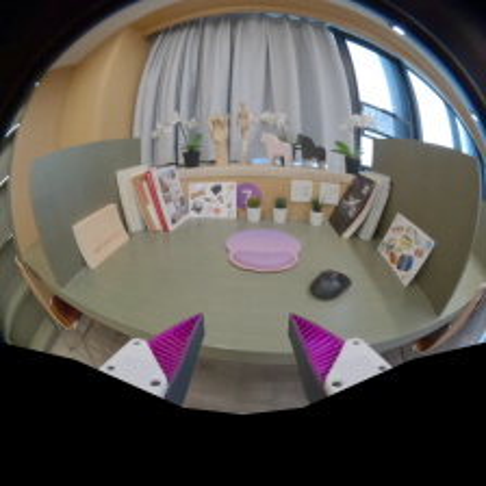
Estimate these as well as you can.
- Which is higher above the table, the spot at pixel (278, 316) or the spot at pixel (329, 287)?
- The spot at pixel (329, 287)
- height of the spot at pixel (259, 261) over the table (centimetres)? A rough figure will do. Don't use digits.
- Two centimetres
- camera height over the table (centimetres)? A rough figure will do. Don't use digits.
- Twenty-eight centimetres
